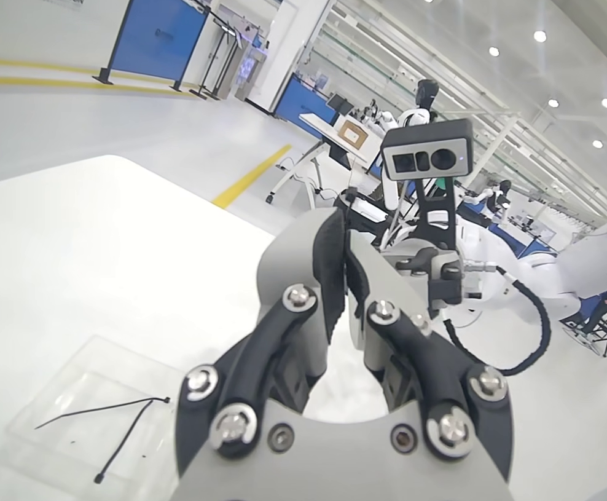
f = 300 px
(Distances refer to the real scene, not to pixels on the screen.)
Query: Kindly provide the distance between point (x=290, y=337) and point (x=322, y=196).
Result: Roughly 3.29 m
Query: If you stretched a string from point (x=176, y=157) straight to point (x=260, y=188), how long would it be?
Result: Roughly 0.73 m
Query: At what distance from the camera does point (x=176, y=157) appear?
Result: Roughly 2.39 m
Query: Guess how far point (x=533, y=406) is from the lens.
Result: Roughly 2.01 m
